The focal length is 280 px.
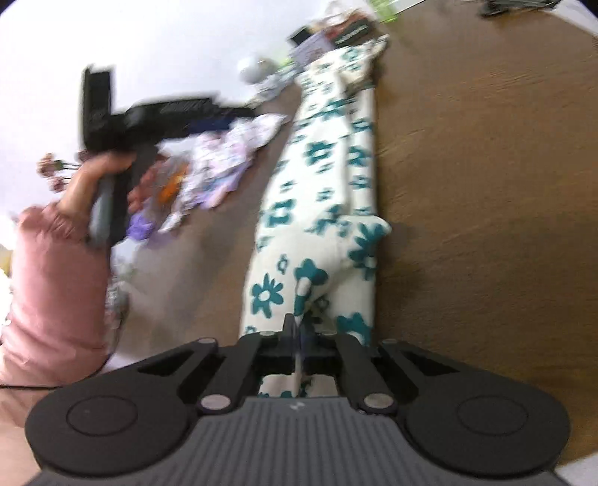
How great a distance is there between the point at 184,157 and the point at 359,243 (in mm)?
968

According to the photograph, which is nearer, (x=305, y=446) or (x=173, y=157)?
(x=305, y=446)

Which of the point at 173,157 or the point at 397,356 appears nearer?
the point at 397,356

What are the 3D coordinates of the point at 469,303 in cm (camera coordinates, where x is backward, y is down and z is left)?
(-12.4, 2.6, -8.7)

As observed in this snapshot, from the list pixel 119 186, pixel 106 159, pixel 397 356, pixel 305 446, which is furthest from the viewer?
pixel 119 186

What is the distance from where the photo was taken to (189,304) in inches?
14.12

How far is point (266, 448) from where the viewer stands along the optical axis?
0.042 m

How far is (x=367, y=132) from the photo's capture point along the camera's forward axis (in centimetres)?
23.9

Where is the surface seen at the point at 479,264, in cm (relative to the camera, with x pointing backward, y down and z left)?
(-12.9, 0.7, -9.6)

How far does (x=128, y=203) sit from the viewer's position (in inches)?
10.21

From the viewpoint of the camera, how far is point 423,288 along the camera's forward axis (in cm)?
14.8

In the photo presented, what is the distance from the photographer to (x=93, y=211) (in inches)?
8.99

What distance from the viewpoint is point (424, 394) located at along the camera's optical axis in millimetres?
56

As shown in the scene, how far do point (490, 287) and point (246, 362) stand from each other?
0.401ft

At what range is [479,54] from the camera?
0.633ft

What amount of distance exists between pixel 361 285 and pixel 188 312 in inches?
11.08

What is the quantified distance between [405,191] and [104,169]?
27.1 centimetres

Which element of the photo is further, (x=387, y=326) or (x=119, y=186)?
(x=119, y=186)

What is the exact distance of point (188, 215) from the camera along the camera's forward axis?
0.596m

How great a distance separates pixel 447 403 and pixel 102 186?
30.8 centimetres

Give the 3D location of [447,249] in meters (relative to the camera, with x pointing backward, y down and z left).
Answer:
(-0.147, -0.002, -0.085)

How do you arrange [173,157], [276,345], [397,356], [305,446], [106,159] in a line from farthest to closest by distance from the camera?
[173,157]
[106,159]
[276,345]
[397,356]
[305,446]

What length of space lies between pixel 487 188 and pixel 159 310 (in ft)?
1.650
